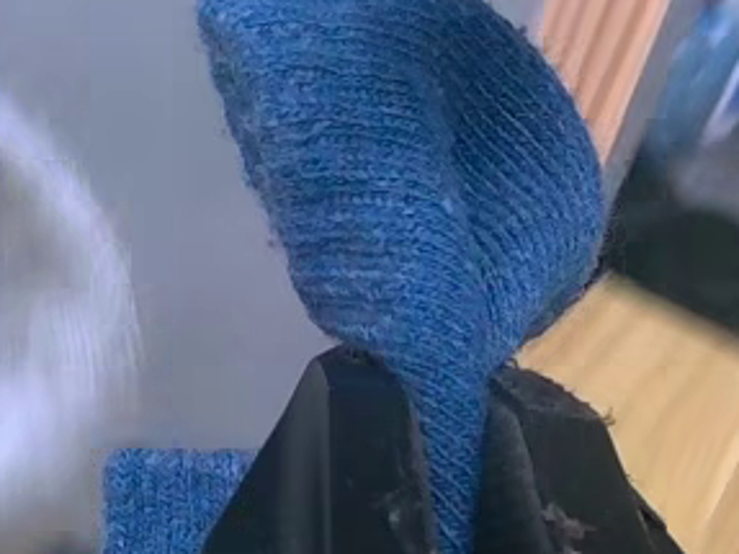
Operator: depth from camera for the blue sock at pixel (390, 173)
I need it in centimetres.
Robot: 9.4 centimetres
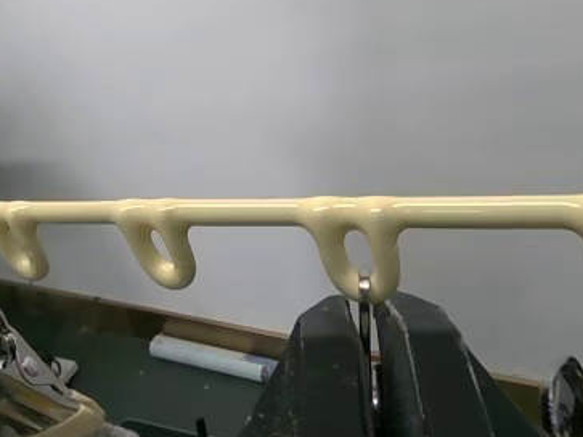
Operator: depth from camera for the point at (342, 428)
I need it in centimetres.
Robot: 6.4 centimetres
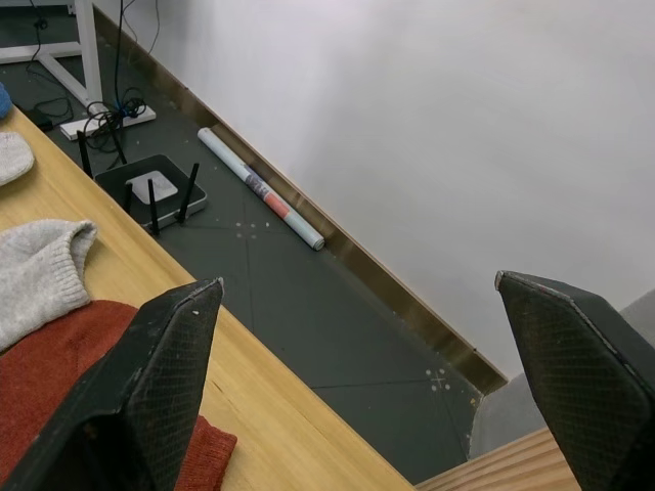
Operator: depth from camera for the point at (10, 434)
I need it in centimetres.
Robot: 19.9 centimetres
